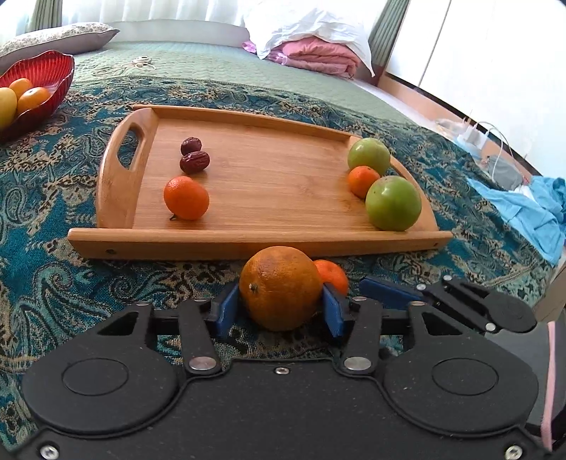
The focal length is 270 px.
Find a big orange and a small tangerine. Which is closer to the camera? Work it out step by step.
Big orange: at (281, 288), depth ≈ 13.0 cm
Small tangerine: at (333, 273), depth ≈ 17.9 cm
Comparison: 13.0 < 17.9
Closer to the camera: big orange
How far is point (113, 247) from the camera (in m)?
0.148
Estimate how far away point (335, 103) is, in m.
0.717
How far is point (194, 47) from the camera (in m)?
1.099
